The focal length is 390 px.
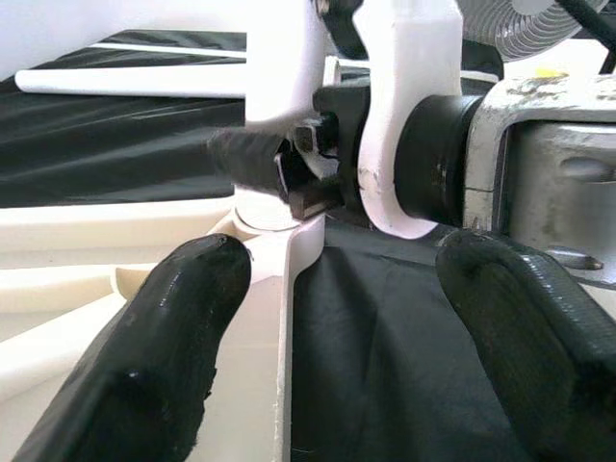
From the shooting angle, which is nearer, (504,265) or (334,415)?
(504,265)

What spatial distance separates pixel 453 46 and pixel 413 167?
4.6 cm

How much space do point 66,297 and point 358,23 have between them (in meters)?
0.20

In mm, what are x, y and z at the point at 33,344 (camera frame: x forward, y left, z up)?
(177, 128, -52)

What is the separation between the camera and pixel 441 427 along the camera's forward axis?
18.0cm

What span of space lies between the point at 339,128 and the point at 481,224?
0.187 ft

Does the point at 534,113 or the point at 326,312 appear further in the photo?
the point at 326,312

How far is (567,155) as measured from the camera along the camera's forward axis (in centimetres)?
8.9

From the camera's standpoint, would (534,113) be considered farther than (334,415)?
No

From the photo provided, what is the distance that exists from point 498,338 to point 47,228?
27.6 centimetres

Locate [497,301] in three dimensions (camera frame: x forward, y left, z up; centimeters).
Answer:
(7.4, -3.5, -1.4)

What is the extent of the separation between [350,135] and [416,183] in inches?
1.09

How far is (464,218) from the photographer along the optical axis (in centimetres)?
11.5

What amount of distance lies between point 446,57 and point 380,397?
153mm

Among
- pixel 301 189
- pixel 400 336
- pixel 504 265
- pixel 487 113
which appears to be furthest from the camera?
pixel 400 336

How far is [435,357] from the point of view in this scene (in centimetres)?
20.5

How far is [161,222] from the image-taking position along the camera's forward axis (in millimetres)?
262

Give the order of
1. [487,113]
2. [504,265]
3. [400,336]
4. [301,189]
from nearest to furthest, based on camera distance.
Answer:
[504,265], [487,113], [301,189], [400,336]

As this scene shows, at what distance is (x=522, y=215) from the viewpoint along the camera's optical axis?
0.10 m

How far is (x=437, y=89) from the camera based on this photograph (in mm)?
128

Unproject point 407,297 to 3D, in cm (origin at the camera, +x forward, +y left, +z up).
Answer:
(23.4, -5.6, -4.1)

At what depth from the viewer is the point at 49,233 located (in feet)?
0.83

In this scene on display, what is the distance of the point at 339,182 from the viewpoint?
14.3 centimetres
